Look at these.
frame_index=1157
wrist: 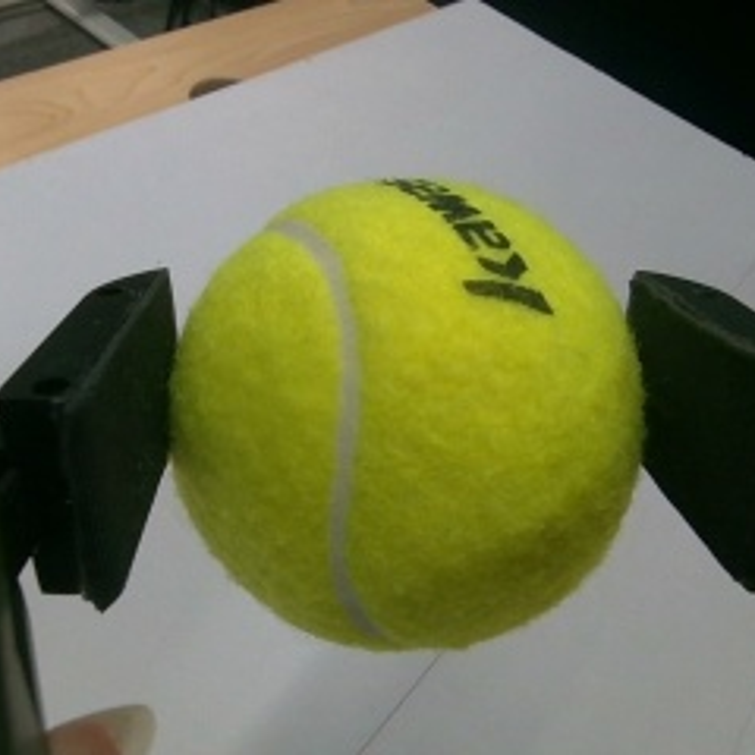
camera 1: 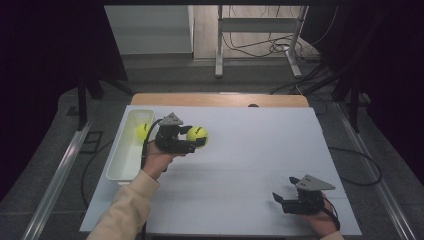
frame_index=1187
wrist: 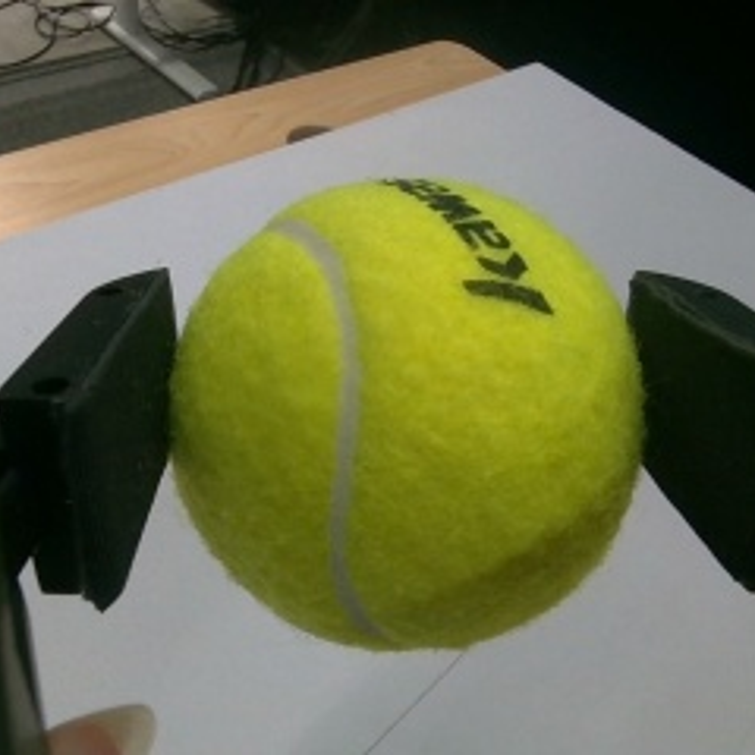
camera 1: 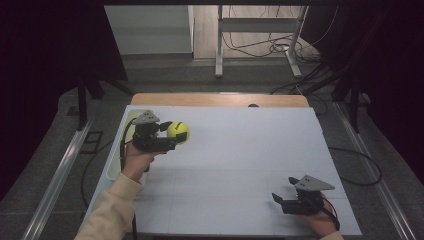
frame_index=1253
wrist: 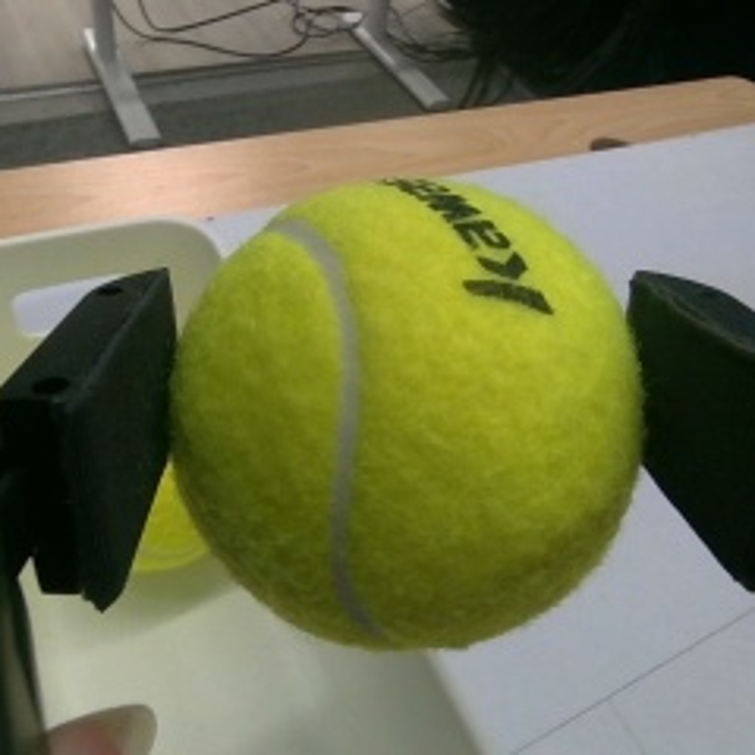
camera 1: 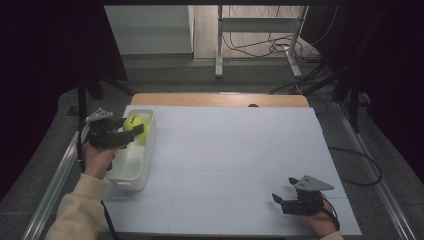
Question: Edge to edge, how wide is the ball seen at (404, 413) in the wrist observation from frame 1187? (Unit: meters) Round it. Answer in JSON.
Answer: {"result_m": 0.06}

